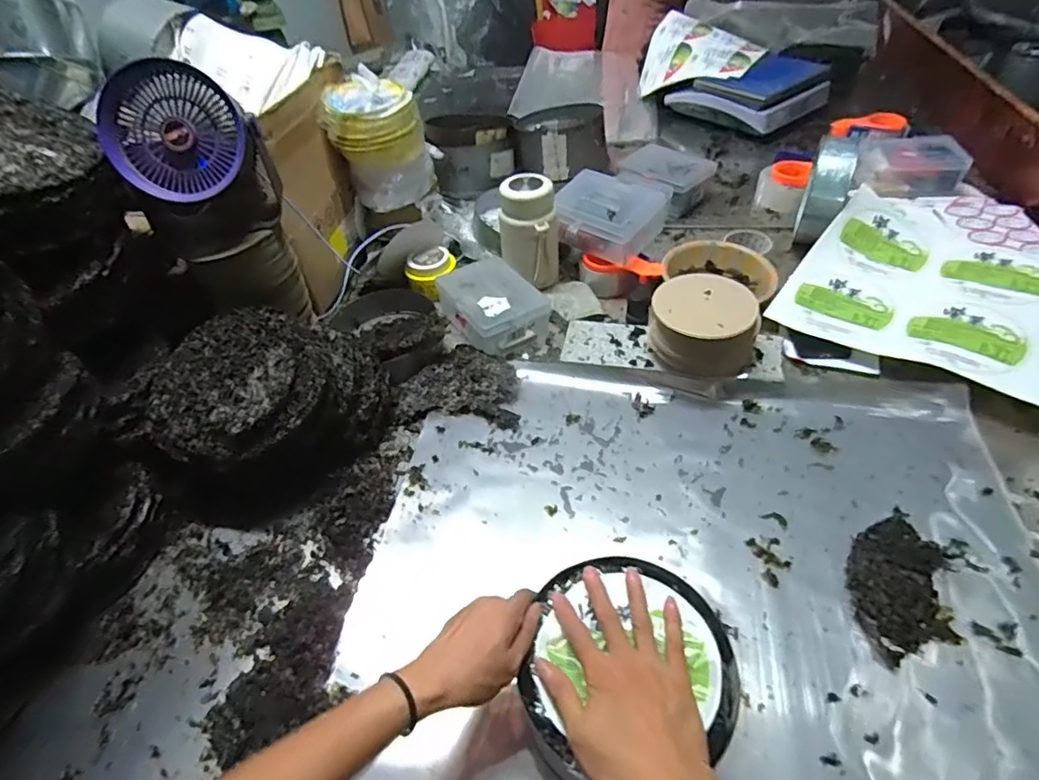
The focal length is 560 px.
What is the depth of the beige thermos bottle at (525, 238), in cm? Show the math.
Edges: (534, 172), (534, 287)
True size ≈ 19.6 cm
Size in pixels = 287 - 172 = 115 px
Depth = focal length × true size / size in pixels = 560 × 19.6 / 115 = 95.4 cm
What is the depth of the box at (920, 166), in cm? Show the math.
Edges: (856, 168), (972, 165)
True size ≈ 24.2 cm
Size in pixels = √((972 - 856)² + (168 - 165)²) = 116 px
Depth = focal length × true size / size in pixels = 560 × 24.2 / 116 = 116.8 cm
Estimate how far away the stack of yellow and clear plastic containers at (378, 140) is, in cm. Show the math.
Edges: (350, 75), (415, 205)
True size ≈ 26.7 cm
Size in pixels = √((415 - 350)² + (205 - 75)²) = 145 px
Depth = focal length × true size / size in pixels = 560 × 26.7 / 145 = 103.1 cm
